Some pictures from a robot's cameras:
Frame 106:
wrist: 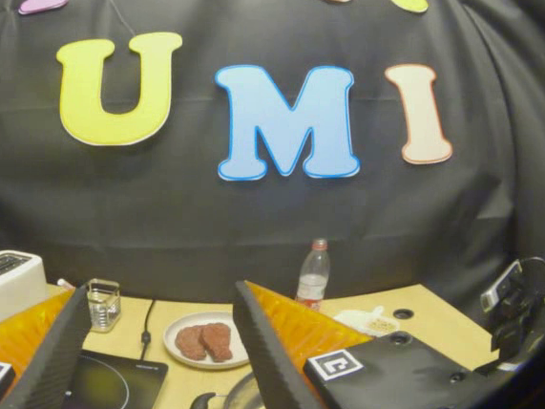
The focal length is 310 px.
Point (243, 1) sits 26.7 in from the camera.
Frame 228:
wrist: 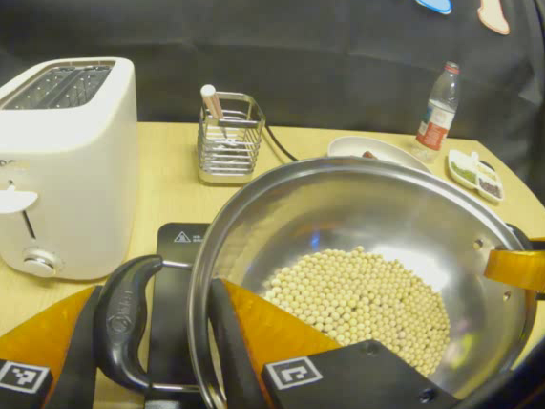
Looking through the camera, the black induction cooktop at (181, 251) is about 10.1 in away.
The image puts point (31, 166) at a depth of 6.0 in.
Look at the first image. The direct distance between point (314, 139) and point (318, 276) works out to 14.7 in.
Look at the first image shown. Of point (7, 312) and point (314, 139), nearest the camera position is point (7, 312).
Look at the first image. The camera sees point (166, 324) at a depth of 25.1 in.
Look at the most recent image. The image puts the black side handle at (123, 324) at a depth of 4.1 in.
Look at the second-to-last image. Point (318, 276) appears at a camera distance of 25.7 in.
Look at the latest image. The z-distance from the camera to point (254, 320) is 4.7 in.
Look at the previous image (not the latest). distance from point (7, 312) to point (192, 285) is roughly 18.5 in
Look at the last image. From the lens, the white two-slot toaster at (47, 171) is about 6.3 in away.
